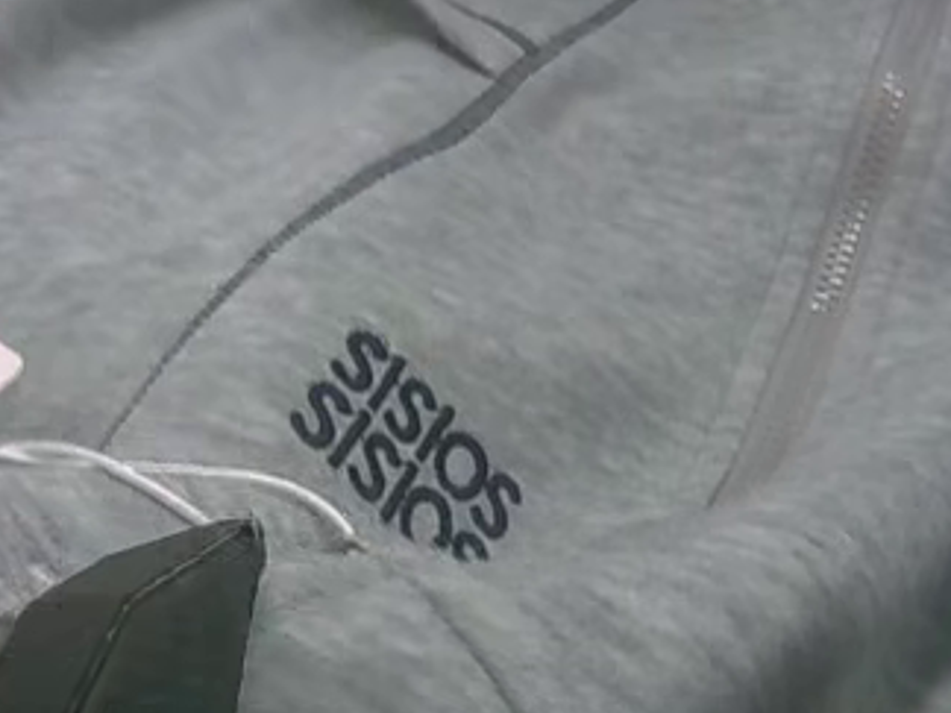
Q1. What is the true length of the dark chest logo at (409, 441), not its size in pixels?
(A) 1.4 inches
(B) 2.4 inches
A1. A

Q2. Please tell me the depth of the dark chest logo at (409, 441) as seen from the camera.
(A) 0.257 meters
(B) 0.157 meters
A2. B

